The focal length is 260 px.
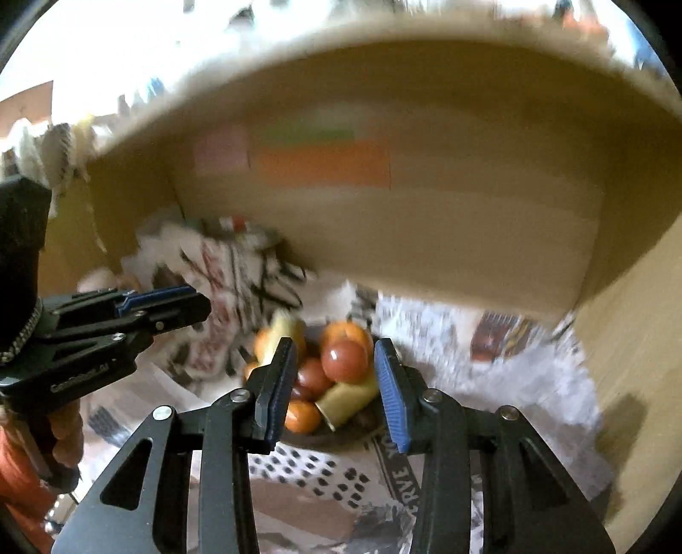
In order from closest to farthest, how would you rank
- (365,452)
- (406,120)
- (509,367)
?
(365,452) → (406,120) → (509,367)

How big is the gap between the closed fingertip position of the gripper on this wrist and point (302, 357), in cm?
17.0

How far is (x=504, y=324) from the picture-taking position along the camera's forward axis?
1.121 feet

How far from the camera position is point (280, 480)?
19.7cm

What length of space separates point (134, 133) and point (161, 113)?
0.095 metres

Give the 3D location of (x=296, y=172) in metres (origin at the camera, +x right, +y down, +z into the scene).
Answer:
(-0.059, -0.167, 0.377)

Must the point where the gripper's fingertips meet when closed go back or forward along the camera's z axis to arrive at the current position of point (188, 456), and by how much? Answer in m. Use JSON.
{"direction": "back", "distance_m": 0.071}

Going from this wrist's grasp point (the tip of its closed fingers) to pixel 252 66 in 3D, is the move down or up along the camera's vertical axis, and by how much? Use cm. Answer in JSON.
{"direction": "up", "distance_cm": 17.5}

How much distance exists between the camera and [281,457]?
0.727ft

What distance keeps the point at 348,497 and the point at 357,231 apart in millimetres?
341

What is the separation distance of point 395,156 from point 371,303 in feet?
0.729

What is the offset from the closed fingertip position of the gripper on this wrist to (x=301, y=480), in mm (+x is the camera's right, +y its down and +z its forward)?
(-33, 152, 68)

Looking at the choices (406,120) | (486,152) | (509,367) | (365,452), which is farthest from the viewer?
(509,367)

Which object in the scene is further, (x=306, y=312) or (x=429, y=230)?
(x=306, y=312)

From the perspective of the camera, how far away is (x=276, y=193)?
40.8 centimetres

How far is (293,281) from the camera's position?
14.86 inches

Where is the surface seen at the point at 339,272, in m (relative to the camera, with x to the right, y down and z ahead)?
(0.009, -0.016, 0.435)

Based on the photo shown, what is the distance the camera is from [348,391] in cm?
25.2

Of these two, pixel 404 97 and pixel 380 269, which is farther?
pixel 380 269

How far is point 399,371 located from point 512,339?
14.16 inches

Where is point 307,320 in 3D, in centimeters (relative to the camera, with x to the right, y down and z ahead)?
(-4.2, 6.0, 40.5)

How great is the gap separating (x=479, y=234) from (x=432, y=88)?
0.650 ft

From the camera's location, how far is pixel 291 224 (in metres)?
0.426

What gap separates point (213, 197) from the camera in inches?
18.28

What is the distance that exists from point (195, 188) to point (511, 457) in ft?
1.948

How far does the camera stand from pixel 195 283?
0.395 meters
